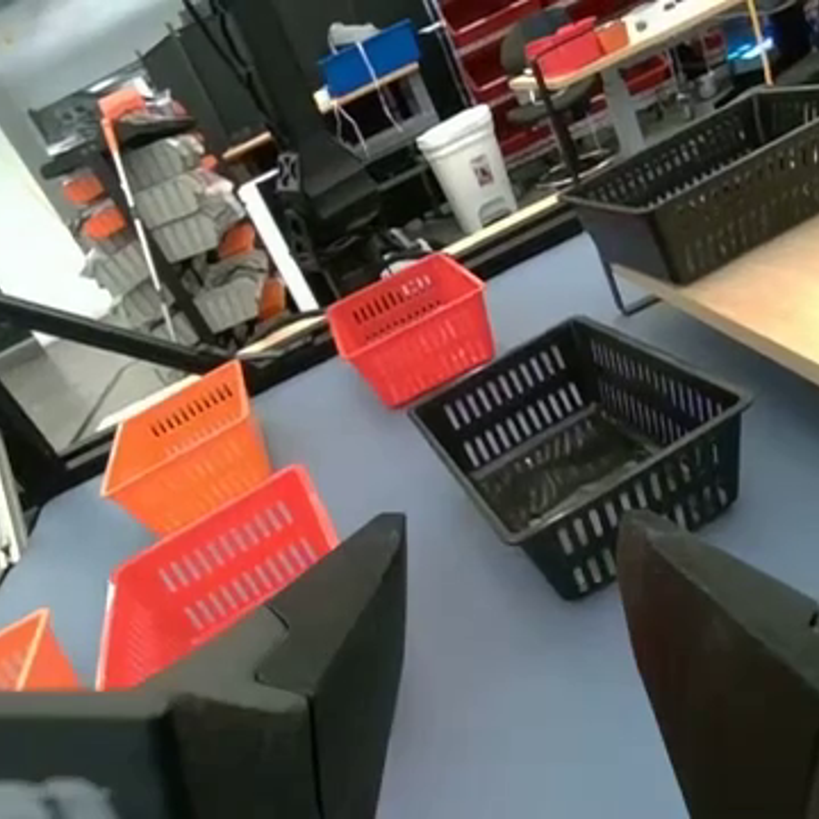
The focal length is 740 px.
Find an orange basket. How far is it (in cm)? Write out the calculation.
Location: (205, 576)
Edges: (102, 641), (321, 510)
Apparent span = √((321 - 102)² + (641 - 510)²) = 255 px
True span ≈ 12.2 cm
Distance from the camera = focal length × true span / apparent span = 740 × 12.2 / 255 = 35.4 cm
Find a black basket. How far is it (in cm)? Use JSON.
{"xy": [581, 433], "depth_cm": 40.7}
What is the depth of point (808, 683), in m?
0.060
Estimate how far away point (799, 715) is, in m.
0.062
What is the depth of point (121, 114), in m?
2.574
